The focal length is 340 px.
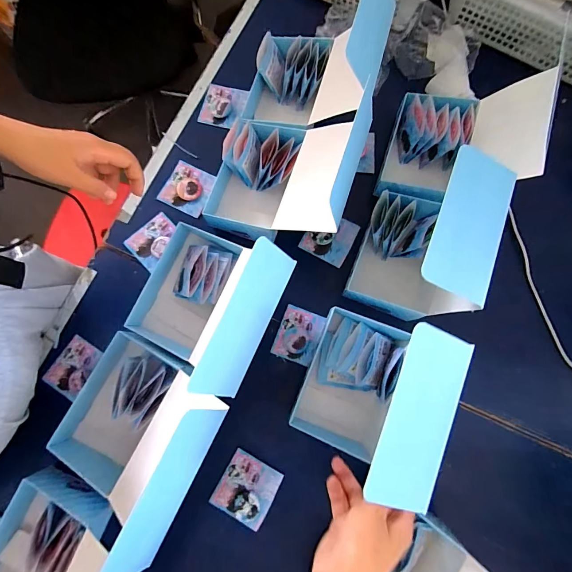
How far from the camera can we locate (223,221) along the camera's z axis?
448 mm

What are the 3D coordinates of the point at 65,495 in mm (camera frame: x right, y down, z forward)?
(-244, 231, 398)

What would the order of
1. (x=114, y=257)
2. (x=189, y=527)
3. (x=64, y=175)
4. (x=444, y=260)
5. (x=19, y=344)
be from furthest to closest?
(x=114, y=257)
(x=189, y=527)
(x=19, y=344)
(x=64, y=175)
(x=444, y=260)

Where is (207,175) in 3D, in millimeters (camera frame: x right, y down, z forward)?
(-115, -164, 506)

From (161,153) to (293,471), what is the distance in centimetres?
47.8

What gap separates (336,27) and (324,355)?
46.4cm

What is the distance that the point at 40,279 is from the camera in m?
0.45

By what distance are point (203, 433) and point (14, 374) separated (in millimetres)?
224

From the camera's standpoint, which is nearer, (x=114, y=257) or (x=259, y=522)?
(x=259, y=522)

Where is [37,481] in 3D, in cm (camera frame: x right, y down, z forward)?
(-27.7, 21.8, 40.2)

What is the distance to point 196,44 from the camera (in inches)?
43.42

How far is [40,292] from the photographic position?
440 millimetres

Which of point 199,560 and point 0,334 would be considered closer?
point 0,334

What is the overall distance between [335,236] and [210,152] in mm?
228

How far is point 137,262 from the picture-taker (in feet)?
1.62

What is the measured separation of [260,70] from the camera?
0.48m

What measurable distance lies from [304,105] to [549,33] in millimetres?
373

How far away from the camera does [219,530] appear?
424 millimetres

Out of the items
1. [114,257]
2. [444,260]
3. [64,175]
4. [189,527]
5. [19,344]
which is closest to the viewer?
[444,260]

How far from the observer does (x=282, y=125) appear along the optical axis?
45.0 centimetres

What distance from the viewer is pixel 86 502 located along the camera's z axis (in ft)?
1.31

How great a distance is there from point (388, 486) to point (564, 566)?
0.34 metres

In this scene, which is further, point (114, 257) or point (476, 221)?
point (114, 257)
